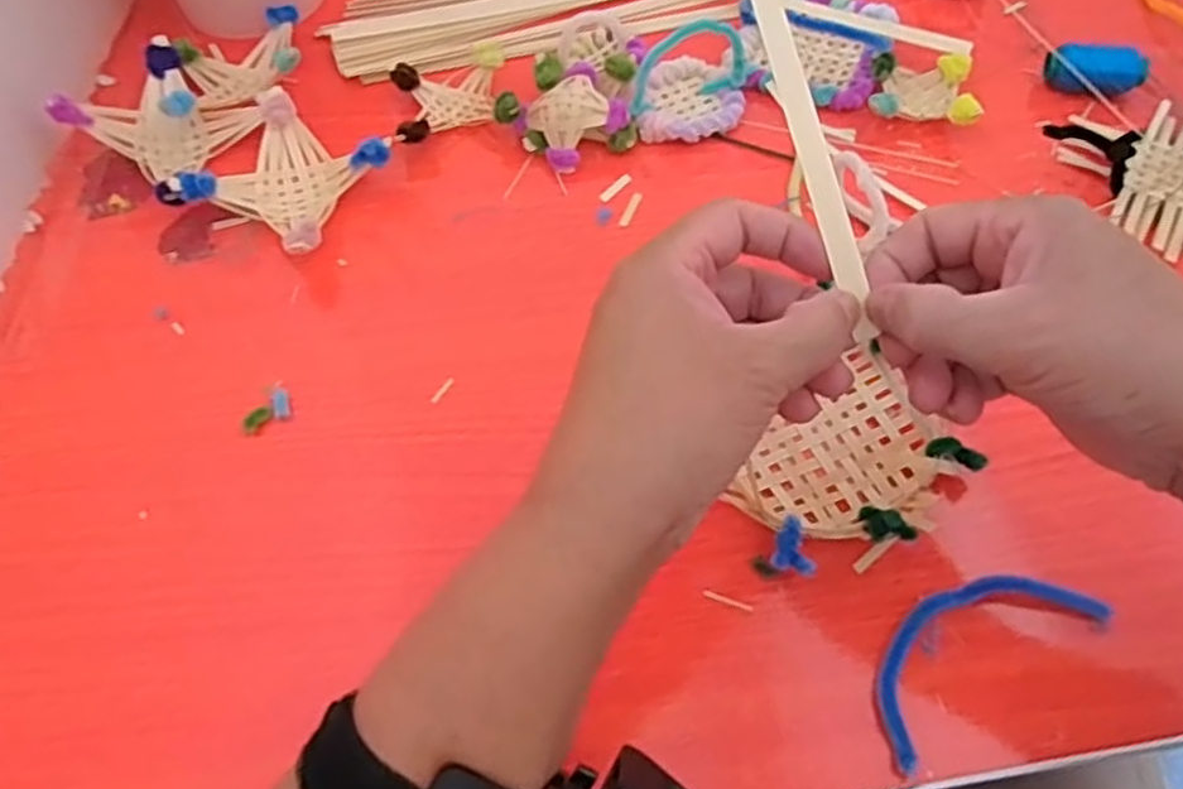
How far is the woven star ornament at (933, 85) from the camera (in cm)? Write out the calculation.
Opposite edges: (868, 104), (980, 104)
Physical span ≈ 6.7 cm
Apparent span = 980 - 868 = 112 px
Focal length ≈ 870 px
Distance = focal length × physical span / apparent span = 870 × 6.7 / 112 = 52.0 cm
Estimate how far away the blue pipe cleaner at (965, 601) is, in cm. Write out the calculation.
Opposite edges: (894, 767), (1104, 602)
Physical span ≈ 10.4 cm
Apparent span = √((1104 - 894)² + (767 - 602)²) = 267 px
Distance = focal length × physical span / apparent span = 870 × 10.4 / 267 = 33.9 cm
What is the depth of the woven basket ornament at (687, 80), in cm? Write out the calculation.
Opposite edges: (693, 21), (693, 142)
Physical span ≈ 7.1 cm
Apparent span = 142 - 21 = 121 px
Distance = focal length × physical span / apparent span = 870 × 7.1 / 121 = 51.0 cm
